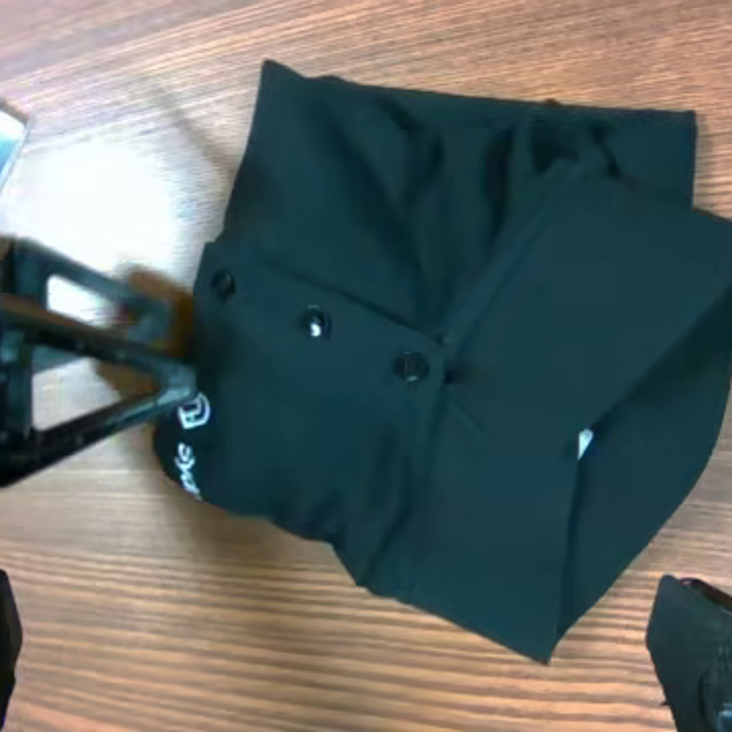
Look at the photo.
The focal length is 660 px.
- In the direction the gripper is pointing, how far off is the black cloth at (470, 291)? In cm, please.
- 17.3 centimeters
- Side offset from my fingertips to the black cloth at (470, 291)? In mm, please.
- 46 millimeters to the right
